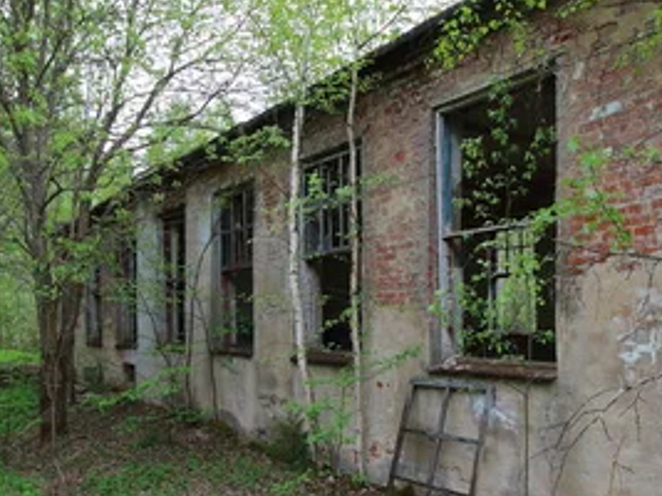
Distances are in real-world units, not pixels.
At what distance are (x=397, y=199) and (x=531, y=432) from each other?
8.26 ft

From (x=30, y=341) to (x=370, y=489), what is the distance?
17.5m

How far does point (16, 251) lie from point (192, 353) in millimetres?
3237

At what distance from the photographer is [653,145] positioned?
382 centimetres

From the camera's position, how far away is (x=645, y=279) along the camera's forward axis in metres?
3.81

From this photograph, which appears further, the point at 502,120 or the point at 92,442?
the point at 92,442

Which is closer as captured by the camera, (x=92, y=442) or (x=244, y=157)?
(x=244, y=157)

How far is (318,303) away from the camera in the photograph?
7.69 metres

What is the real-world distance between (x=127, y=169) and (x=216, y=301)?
2.08m

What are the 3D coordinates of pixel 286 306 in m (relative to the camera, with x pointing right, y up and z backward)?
(-0.47, -0.72, -7.86)

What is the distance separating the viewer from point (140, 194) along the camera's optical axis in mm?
12051

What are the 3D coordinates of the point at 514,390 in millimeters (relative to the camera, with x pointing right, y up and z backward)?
(1396, -1080, -4743)

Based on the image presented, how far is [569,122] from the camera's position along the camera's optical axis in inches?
178

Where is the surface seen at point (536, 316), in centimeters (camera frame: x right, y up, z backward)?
(170, -56, -520)

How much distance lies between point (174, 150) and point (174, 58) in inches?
47.3

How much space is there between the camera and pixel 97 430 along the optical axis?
32.6 feet

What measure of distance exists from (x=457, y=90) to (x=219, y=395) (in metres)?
5.81

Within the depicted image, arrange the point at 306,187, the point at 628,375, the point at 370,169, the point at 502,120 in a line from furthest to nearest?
the point at 306,187 → the point at 370,169 → the point at 502,120 → the point at 628,375

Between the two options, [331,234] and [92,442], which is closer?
[331,234]

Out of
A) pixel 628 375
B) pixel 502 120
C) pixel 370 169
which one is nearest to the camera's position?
pixel 628 375

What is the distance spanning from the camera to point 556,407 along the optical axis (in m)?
4.35

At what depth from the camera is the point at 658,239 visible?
3.75m

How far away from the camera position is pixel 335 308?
26.3ft
